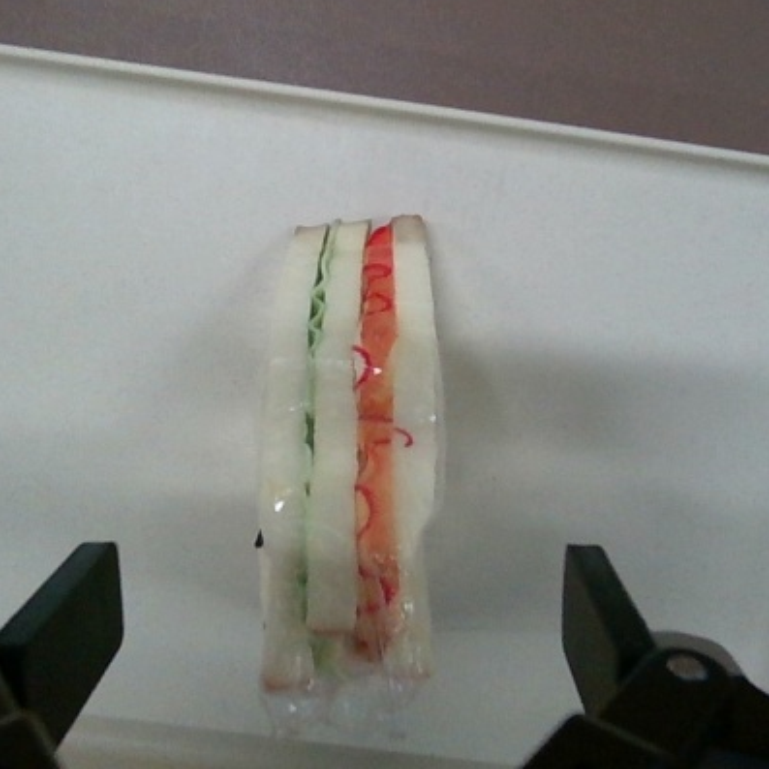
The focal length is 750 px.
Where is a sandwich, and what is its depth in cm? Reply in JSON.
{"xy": [347, 471], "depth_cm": 20.6}
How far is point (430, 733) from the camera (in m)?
0.294
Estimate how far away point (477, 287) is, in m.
0.270
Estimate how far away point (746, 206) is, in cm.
26.6
